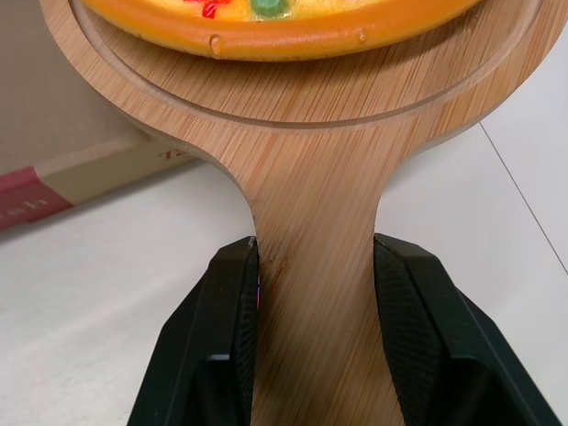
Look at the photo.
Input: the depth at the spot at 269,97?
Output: Approximately 10.7 cm.
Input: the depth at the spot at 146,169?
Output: Approximately 16.7 cm.
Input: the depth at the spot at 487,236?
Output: Approximately 21.5 cm.
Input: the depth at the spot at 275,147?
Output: Approximately 10.3 cm.
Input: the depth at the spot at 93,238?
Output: Approximately 16.2 cm.
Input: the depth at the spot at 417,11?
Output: Approximately 9.8 cm.
